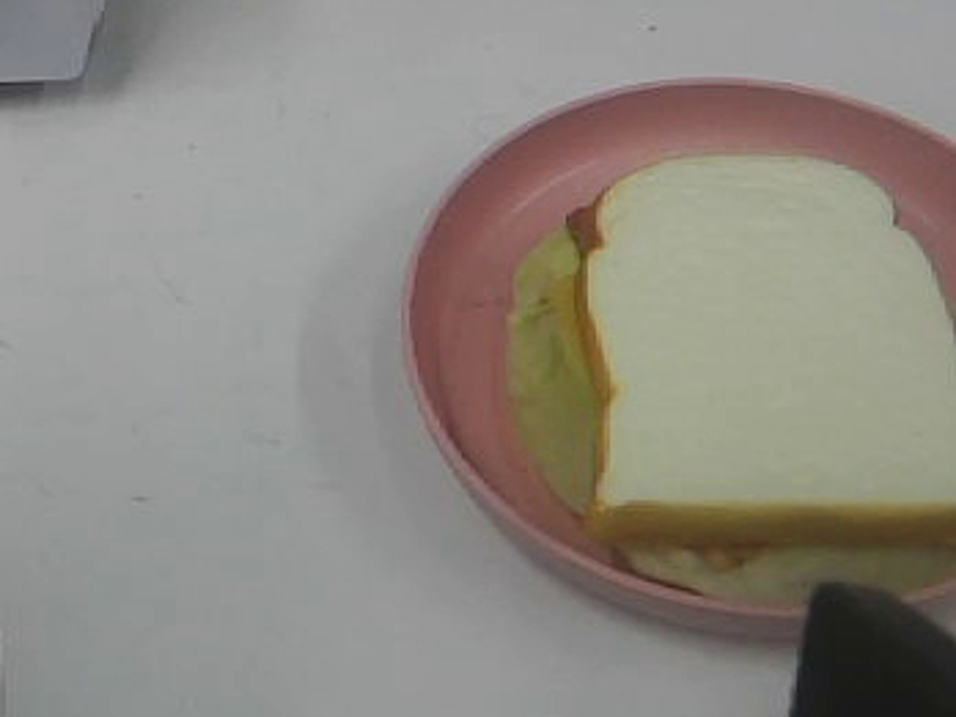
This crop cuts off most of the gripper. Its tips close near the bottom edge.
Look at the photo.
Which way is the pink plate near [465, 262] from the fingertips, left or right, and how far? Tell me briefly. My estimate is 30 millimeters right.
How far in front of the tool tip does the pink plate near [465, 262] sit along the gripper's axis, ignoring sideways offset? Tell me briefly. 328 millimeters in the pointing direction.
